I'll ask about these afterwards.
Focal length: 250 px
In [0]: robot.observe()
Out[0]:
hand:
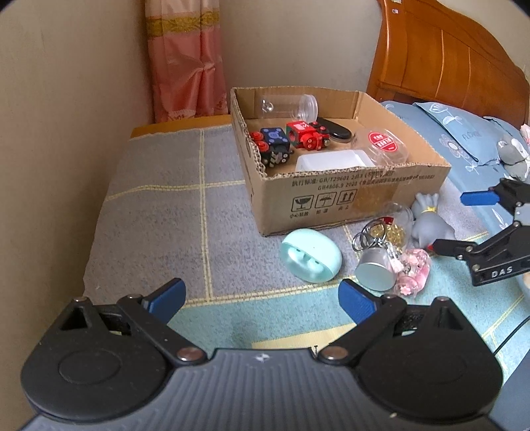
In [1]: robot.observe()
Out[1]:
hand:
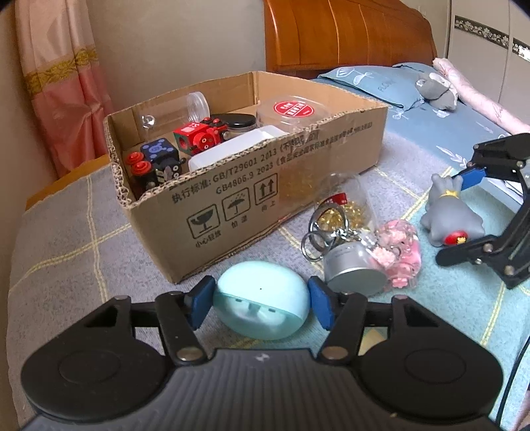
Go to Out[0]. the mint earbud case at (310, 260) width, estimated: 6 cm
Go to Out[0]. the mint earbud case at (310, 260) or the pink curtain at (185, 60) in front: The mint earbud case
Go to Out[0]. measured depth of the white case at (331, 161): 26 cm
